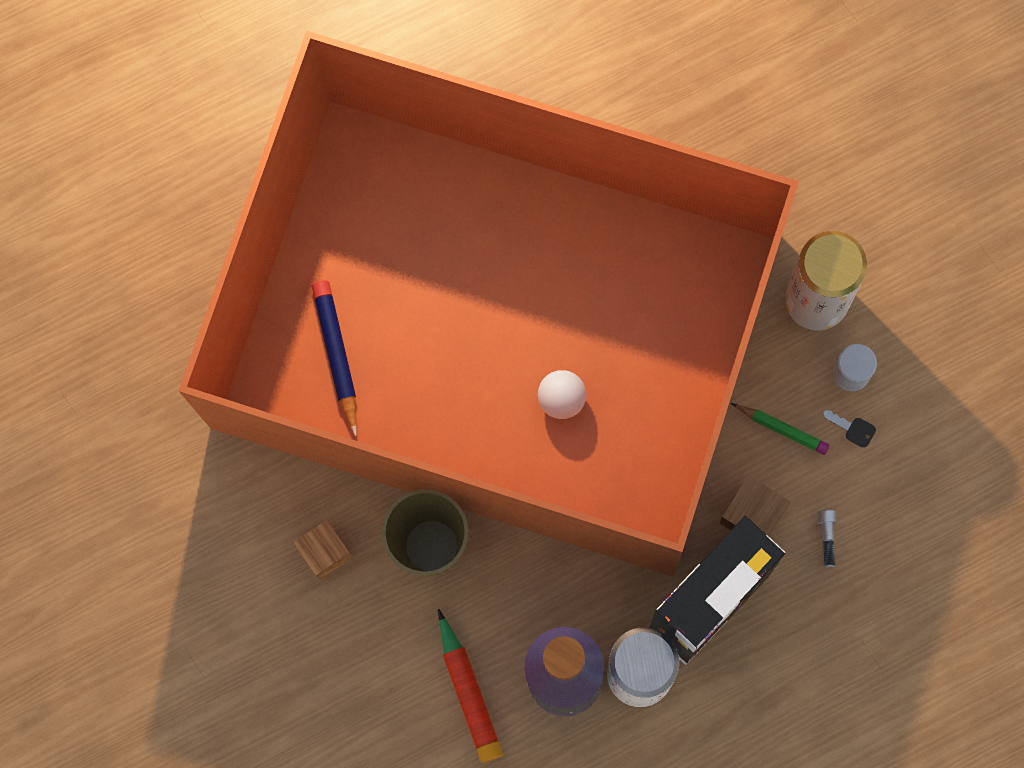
> what depth is the cylinder at (854, 367) at
Give it in meters.
2.00 metres
> At what distance from the camera does the can at (642, 666) appear? Give it in meters.
1.87 metres
> How much distance separates the camera from the spot at (668, 185)? Give it in meters.
2.01 metres
> Judging from the image, how far is the pencil at (784, 429) from the can at (642, 666)? Give it in meters.
0.27 metres
